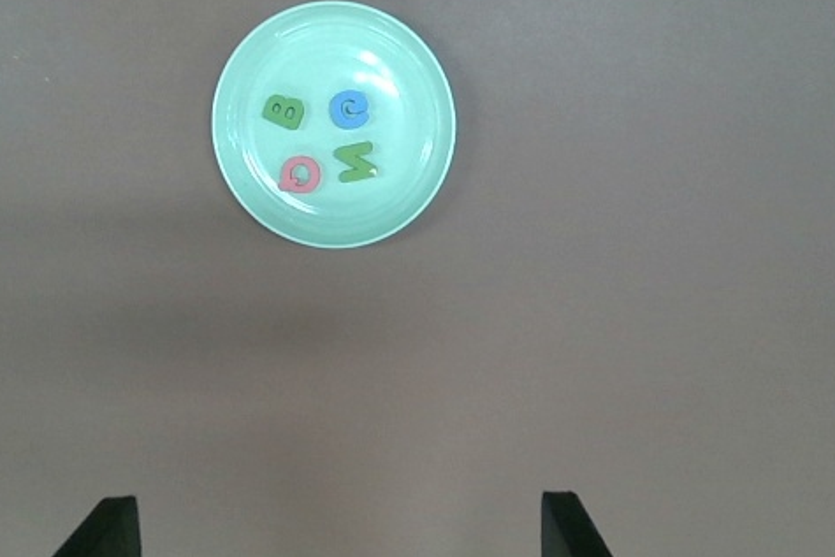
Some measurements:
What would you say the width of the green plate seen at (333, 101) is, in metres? 0.197
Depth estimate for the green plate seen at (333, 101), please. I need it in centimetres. 56.8
